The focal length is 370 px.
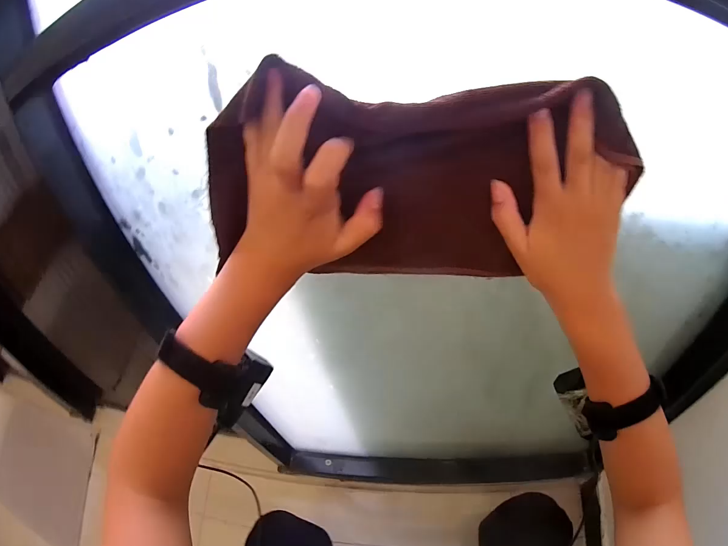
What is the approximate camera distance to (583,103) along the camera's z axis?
0.182 m

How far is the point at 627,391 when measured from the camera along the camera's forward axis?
22.8 centimetres

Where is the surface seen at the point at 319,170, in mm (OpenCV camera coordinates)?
(-26, -57, 203)

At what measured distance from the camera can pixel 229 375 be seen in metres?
0.273

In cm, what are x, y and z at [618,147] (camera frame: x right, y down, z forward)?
(15.8, -8.4, 18.7)

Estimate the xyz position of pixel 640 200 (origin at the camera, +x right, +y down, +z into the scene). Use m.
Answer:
(0.218, -0.064, 0.235)

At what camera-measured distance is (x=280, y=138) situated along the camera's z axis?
19.2cm

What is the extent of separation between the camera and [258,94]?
20.9 centimetres

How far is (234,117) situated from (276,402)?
0.641m

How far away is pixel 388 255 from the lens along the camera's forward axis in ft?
0.966

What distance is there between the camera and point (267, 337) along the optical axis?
0.672 metres

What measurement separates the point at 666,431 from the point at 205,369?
374mm

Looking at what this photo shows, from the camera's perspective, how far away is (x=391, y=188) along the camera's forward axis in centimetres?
25.5

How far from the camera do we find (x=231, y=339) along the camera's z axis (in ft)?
0.837
